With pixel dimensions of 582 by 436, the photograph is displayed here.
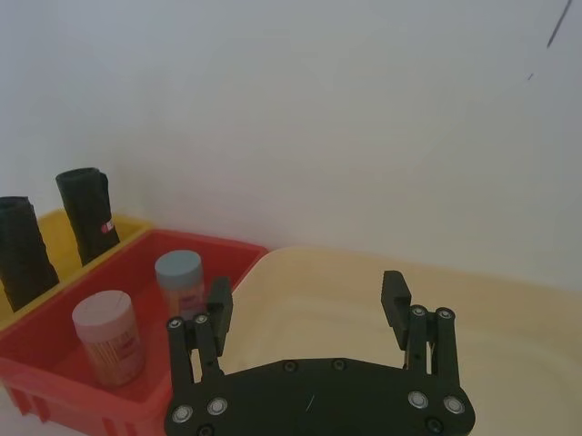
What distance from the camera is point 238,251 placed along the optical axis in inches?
17.77

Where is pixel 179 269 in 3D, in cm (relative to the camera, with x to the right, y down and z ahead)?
(-12.1, 5.6, 38.1)

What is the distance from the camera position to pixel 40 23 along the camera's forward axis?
45.1 cm

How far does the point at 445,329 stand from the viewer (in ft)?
0.466

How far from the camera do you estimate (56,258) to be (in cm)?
50.9

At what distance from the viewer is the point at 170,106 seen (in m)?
0.437

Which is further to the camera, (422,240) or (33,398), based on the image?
(422,240)

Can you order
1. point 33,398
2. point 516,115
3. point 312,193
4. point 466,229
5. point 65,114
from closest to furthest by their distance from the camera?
point 33,398 < point 516,115 < point 466,229 < point 312,193 < point 65,114

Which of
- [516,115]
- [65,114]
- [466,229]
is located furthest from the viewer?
[65,114]

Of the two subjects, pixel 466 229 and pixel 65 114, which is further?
pixel 65 114

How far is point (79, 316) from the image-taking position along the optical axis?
314mm

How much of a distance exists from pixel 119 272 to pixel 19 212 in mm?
132

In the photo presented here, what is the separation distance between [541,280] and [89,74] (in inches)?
23.00

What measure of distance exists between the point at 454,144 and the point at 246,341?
29.5cm

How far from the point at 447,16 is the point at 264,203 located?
27.2 centimetres

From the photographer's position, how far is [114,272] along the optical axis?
16.77 inches

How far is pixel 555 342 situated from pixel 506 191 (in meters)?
0.168

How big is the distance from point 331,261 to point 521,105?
24.7 centimetres

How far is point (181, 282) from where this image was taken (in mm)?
378

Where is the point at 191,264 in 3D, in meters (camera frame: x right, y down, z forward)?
(-0.110, 0.052, 0.388)

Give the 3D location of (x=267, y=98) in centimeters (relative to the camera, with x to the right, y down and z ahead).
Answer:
(-2.7, -13.1, 39.3)

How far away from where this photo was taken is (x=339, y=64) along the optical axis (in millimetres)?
355

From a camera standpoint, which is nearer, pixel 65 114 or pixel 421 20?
pixel 421 20
